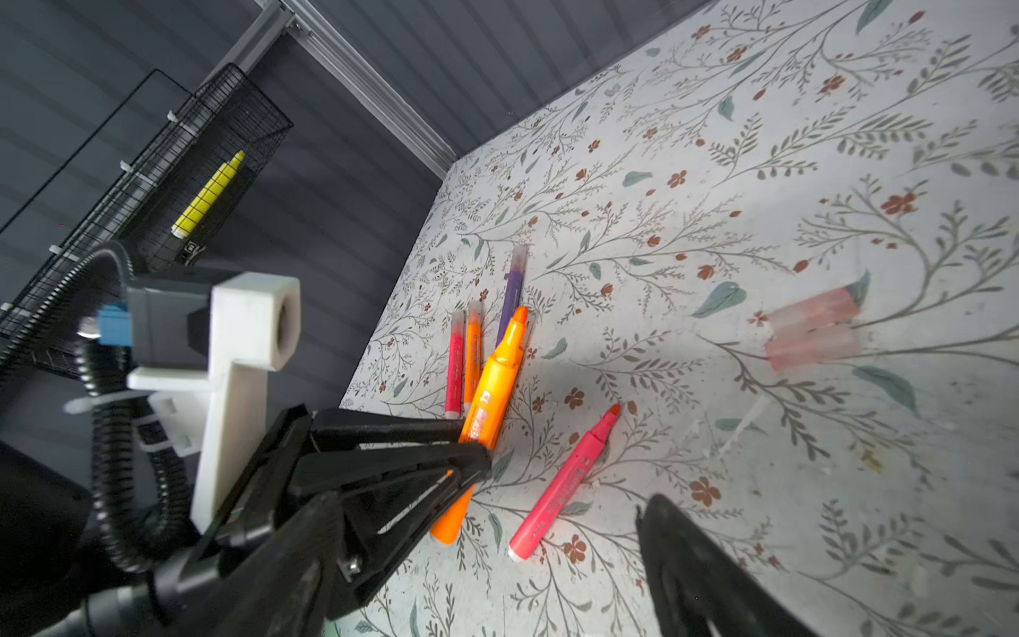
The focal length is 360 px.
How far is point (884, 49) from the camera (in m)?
0.237
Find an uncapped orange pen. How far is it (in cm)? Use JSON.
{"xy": [492, 385], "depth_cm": 16.5}
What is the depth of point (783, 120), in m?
0.265
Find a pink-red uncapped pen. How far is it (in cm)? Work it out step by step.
Location: (562, 480)
Edges: (513, 559), (619, 404)
Span in the image = sqrt((619 - 513)^2 + (559 - 404)^2) = 188 px
True span ≈ 12.3 cm
Distance from the camera = focal length * true span / span in the image = 360 * 12.3 / 188 = 23.6 cm
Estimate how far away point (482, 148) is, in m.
0.680
